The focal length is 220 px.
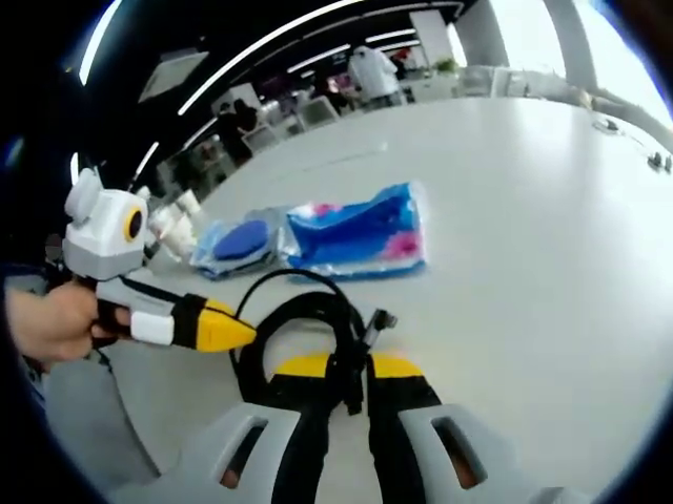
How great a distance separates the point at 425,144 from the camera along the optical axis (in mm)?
351

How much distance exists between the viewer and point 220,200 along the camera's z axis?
612 mm

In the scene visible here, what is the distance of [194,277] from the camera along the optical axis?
0.988 ft

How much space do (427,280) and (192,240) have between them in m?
0.368

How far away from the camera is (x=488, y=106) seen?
18.82 inches

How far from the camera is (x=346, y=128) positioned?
682mm

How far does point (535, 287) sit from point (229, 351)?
253 millimetres

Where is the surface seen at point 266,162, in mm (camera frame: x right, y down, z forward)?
(-300, -352, 744)

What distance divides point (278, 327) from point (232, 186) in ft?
2.243

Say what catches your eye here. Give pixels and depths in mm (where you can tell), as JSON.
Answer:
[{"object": "blue lid", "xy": [237, 244], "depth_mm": 289}, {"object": "cable", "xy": [284, 315]}, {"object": "blue packet", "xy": [363, 233], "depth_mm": 202}]

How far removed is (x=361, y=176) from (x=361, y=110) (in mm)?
2749

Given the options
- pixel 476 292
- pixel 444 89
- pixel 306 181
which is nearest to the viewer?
pixel 476 292

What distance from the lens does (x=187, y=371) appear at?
166 mm

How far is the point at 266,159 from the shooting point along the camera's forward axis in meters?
0.801

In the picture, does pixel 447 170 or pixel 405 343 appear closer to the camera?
pixel 405 343

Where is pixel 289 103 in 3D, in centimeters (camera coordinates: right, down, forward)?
(-87.5, -234.4, 274.8)

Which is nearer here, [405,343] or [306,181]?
[405,343]

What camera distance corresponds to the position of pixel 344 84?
2.503 meters
